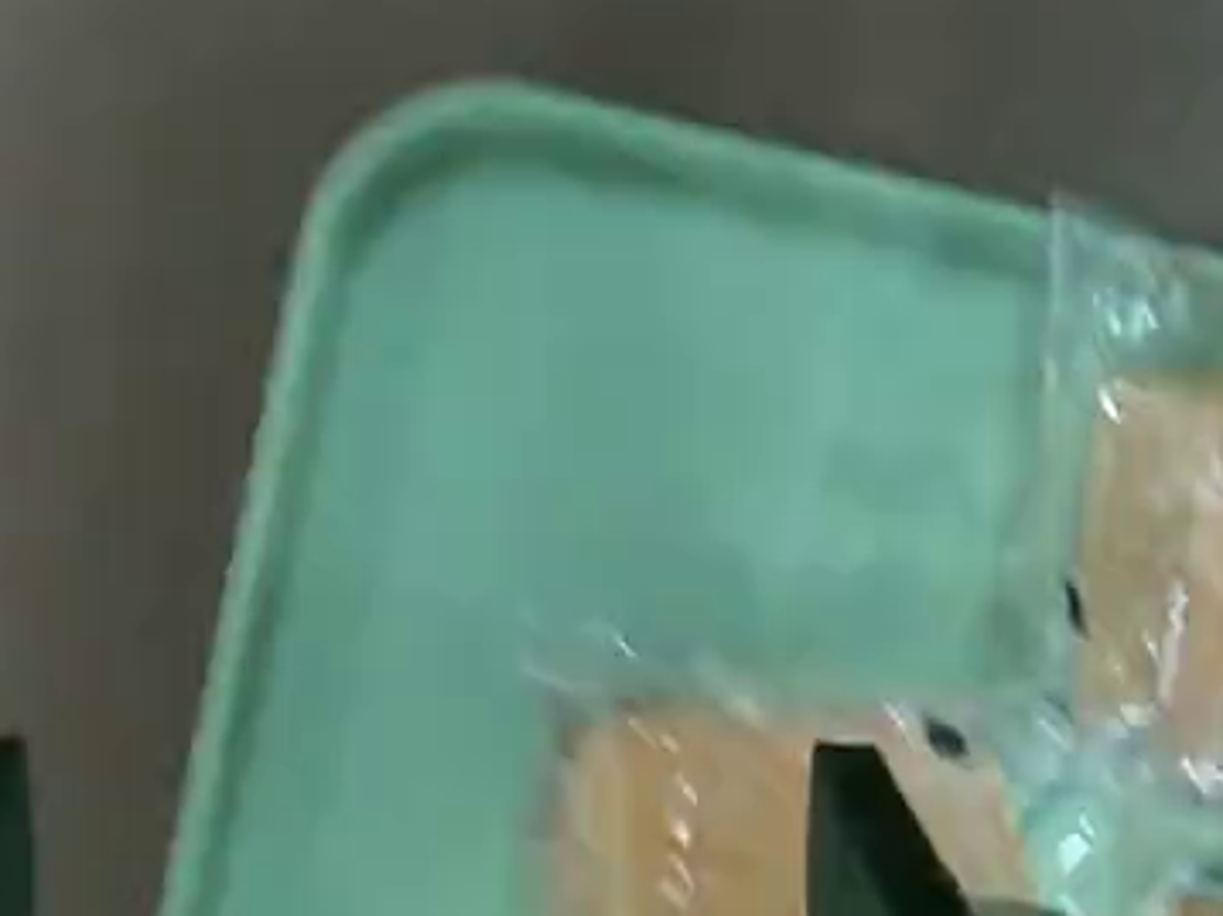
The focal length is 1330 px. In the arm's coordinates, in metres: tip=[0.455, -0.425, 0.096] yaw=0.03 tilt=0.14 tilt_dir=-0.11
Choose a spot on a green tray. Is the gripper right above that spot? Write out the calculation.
Green tray: pixel (664, 384)
Spot straight below the gripper: (390, 531)
Error right in the picture: about 0.053 m
Error up in the picture: about 0.026 m
Picture right, in the arm's axes = (cos(yaw), sin(yaw)) = (cos(0.03), sin(0.03)) = (1.000, 0.030)
Picture up, in the arm's axes = (-sin(yaw), cos(yaw)) = (-0.030, 1.000)
Move = error right * picture right + error up * picture up = 0.053 * (1.000, 0.030) + 0.026 * (-0.030, 1.000) = (0.052, 0.028) m
New position = tip + move = (0.455, -0.425) + (0.052, 0.028) = (0.507, -0.397) m
Length of the move = sqrt(0.052^2 + 0.028^2) = 0.059 m
Lined up (within 0.02 m)? 0.059 >= 0.02, so no
